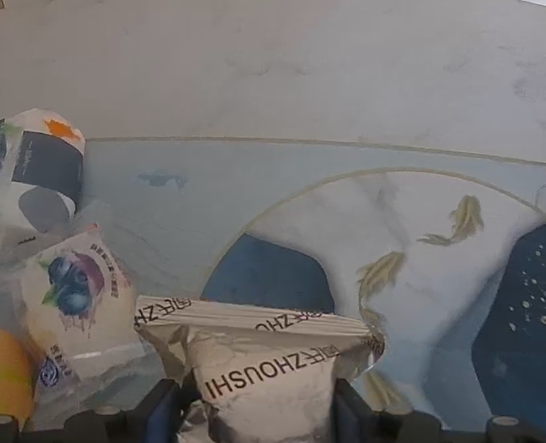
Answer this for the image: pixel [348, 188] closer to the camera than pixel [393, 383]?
no
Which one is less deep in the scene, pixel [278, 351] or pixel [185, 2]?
pixel [278, 351]
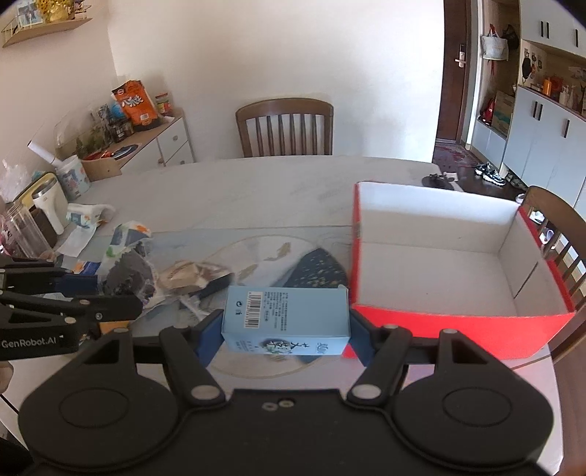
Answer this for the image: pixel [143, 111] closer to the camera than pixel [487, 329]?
no
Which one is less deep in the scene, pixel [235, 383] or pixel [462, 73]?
pixel [235, 383]
